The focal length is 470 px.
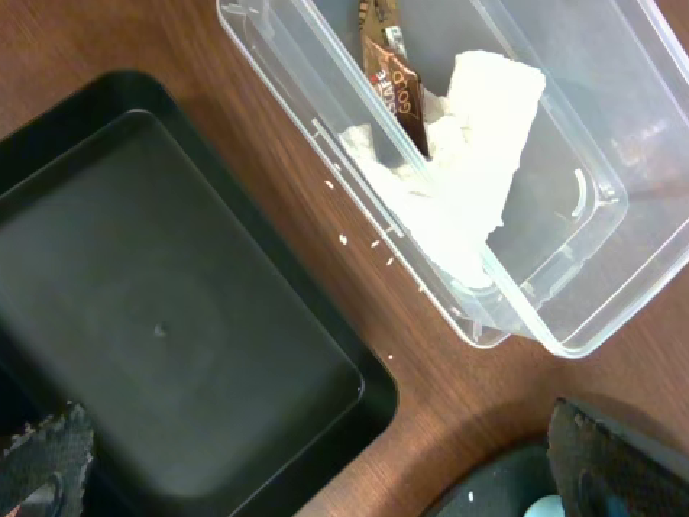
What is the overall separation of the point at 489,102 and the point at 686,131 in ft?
0.417

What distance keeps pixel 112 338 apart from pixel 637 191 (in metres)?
0.400

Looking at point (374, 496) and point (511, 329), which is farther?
point (374, 496)

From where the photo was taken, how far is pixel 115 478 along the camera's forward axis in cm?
29.1

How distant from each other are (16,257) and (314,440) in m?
0.227

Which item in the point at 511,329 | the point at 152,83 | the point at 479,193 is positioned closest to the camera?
the point at 152,83

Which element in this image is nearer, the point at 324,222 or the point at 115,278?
the point at 115,278

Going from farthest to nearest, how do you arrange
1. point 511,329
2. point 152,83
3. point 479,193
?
point 479,193 → point 511,329 → point 152,83

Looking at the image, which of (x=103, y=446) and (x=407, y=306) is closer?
(x=103, y=446)

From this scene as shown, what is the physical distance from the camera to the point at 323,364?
0.330m

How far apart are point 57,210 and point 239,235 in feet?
0.377

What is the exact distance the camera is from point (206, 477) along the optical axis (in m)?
0.306

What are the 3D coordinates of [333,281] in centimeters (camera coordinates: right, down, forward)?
(-0.8, 1.6, 33.5)

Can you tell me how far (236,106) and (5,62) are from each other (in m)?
0.145

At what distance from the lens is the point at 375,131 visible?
0.287 m

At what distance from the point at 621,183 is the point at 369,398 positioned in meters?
0.266

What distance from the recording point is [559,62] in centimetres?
36.7

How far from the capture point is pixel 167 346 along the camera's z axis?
302 mm

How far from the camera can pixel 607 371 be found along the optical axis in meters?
0.396

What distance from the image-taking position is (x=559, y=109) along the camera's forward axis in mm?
385

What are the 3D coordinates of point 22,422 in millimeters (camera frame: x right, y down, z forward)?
(-191, 97, 268)

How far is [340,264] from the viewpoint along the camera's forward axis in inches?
13.27

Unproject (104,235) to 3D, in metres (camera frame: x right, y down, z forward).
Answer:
(-0.154, -0.015, 0.295)
